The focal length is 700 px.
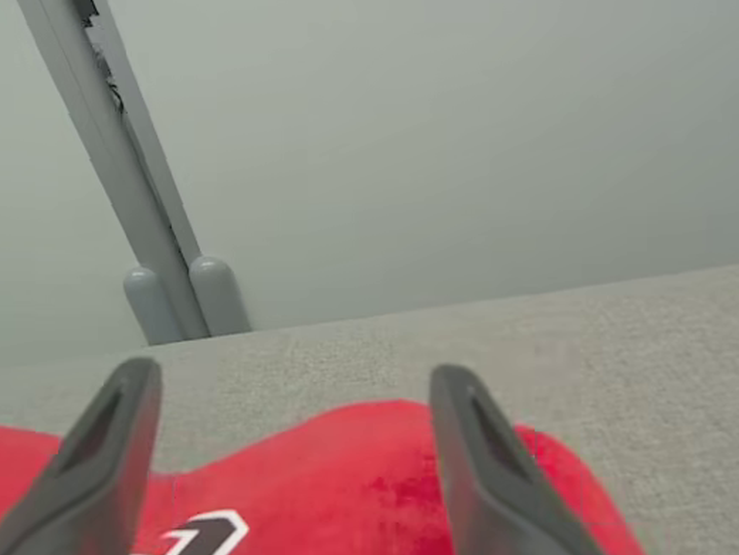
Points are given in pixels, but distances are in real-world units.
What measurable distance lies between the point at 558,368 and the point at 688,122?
0.351 m

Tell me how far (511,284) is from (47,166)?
426 millimetres

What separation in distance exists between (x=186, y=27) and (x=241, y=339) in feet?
0.903

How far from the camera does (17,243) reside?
0.629m

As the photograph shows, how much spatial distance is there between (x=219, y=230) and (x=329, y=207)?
0.341ft

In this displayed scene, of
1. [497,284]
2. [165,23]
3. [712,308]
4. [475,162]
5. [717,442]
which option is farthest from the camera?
[497,284]

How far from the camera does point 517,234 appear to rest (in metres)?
0.627

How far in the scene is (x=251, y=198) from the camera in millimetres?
607

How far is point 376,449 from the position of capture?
177 millimetres

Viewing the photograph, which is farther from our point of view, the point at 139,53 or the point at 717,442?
the point at 139,53

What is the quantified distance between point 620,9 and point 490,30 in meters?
0.089

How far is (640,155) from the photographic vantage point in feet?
1.911

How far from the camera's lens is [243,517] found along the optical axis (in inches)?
6.18

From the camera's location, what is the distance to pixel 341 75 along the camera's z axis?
54.4 centimetres

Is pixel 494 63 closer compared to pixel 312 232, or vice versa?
pixel 494 63

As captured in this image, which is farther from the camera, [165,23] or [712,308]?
[165,23]

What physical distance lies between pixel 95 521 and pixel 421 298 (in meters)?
0.598

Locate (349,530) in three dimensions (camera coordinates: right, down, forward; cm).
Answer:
(-0.5, 5.8, 15.6)

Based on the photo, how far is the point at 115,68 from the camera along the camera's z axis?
54.1 centimetres

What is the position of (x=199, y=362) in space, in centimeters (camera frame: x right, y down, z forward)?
(-8.9, 4.4, 35.1)

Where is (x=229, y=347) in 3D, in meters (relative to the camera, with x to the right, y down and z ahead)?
(-0.075, 0.037, 0.363)

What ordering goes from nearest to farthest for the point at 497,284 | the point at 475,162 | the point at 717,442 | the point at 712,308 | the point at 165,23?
the point at 717,442, the point at 712,308, the point at 165,23, the point at 475,162, the point at 497,284

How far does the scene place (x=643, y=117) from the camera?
56.3 centimetres
